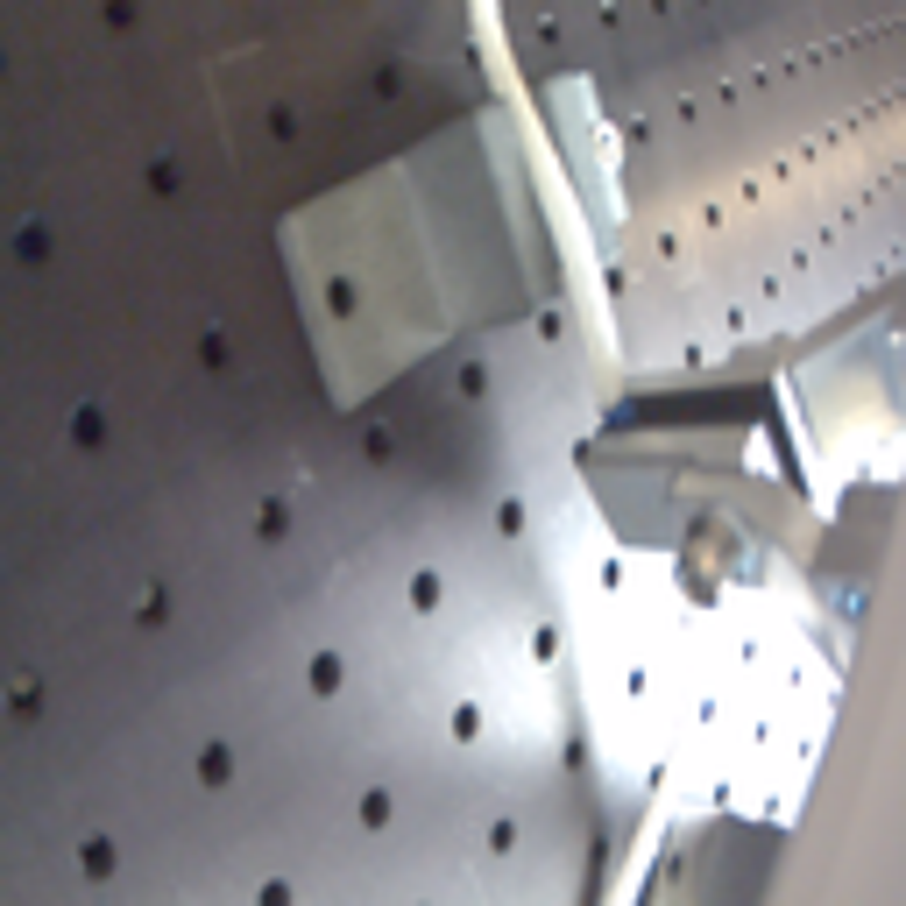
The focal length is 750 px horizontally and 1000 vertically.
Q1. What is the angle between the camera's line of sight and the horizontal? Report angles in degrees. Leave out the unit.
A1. 55

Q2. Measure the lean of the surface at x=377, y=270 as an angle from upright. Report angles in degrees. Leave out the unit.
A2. 89

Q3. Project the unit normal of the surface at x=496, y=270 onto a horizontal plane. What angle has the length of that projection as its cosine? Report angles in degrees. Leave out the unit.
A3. 5

